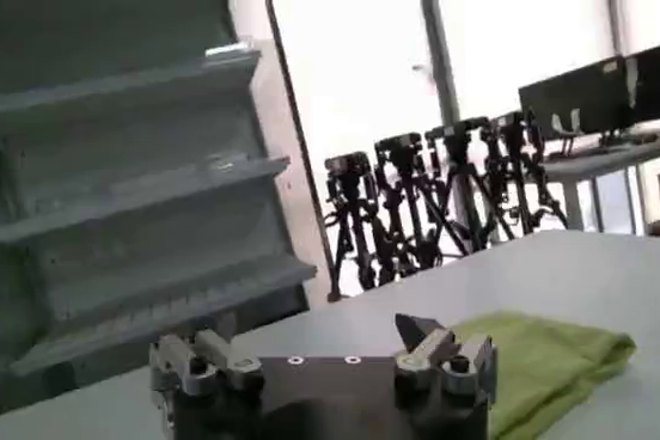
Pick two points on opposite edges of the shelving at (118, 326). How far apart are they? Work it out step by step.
Actual span: about 89.2 cm
Edges: (11, 364), (302, 263)
Span in the image = sqrt((302 - 11)^2 + (364 - 263)^2) = 308 px
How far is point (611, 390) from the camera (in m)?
0.356
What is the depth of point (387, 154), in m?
1.583
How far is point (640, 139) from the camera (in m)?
1.872
